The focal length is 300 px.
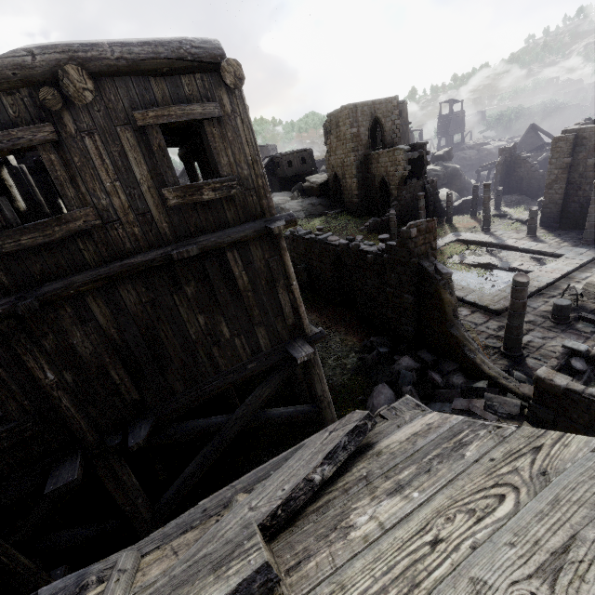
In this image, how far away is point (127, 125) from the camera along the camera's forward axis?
14.8 feet

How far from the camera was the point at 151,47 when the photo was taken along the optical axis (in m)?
4.38

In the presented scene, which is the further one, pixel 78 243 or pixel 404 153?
pixel 404 153

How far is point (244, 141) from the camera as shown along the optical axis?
5324 mm

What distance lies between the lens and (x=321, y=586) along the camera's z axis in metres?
1.39

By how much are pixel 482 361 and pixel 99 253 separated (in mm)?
11054

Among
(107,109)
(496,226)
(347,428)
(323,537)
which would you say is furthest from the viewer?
(496,226)

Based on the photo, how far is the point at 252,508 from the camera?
6.82ft

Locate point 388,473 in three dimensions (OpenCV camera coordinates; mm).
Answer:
(634, 1233, 2082)

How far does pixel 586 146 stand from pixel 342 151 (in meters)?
19.3

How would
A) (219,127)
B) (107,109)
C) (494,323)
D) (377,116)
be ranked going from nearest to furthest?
1. (107,109)
2. (219,127)
3. (494,323)
4. (377,116)

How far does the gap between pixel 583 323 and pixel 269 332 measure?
1424 centimetres

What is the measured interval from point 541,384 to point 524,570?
28.6 ft

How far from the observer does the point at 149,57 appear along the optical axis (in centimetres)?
437

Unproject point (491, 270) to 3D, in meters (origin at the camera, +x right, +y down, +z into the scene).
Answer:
(12.66, -1.79, 19.44)

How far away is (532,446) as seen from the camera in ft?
5.78

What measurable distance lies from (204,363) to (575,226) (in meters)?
28.6

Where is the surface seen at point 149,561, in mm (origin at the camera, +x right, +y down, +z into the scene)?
(-1092, 1948, 2191)

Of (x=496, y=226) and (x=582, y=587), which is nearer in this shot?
(x=582, y=587)

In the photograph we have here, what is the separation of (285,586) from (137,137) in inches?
219

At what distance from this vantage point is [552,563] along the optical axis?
1.01m

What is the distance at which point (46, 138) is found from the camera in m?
4.08

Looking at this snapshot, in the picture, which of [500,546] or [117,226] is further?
[117,226]
